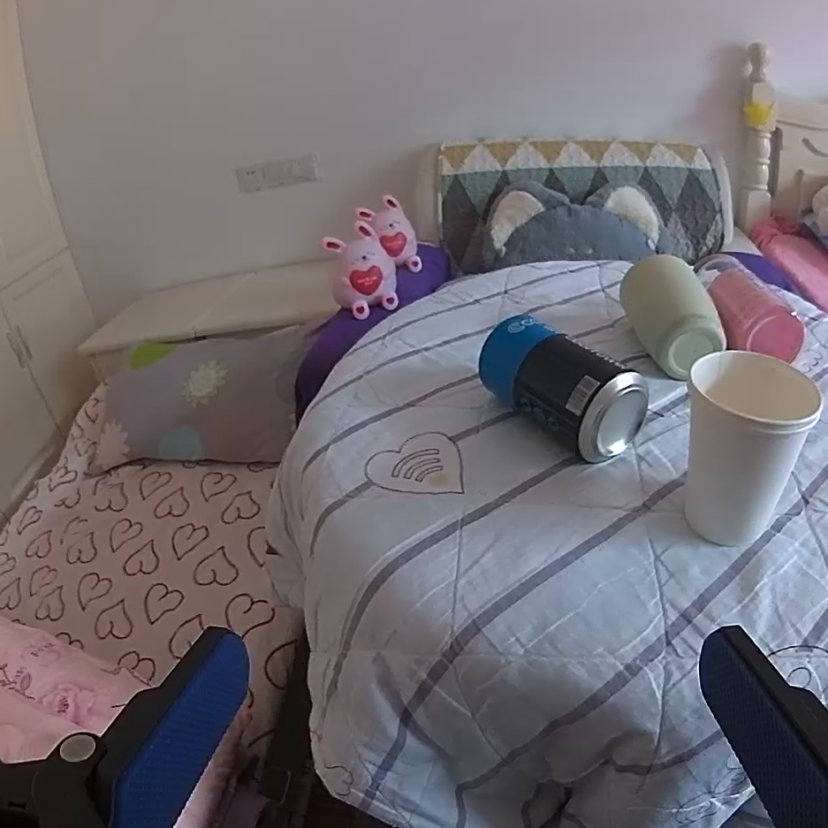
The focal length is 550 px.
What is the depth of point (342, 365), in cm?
49.1
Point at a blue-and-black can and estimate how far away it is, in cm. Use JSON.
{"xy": [582, 397], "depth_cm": 31.9}
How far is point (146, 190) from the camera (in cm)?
137.1
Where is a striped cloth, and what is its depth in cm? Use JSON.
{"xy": [509, 608], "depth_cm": 27.1}
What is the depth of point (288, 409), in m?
1.055
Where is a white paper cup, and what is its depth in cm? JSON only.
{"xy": [759, 397], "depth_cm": 25.5}
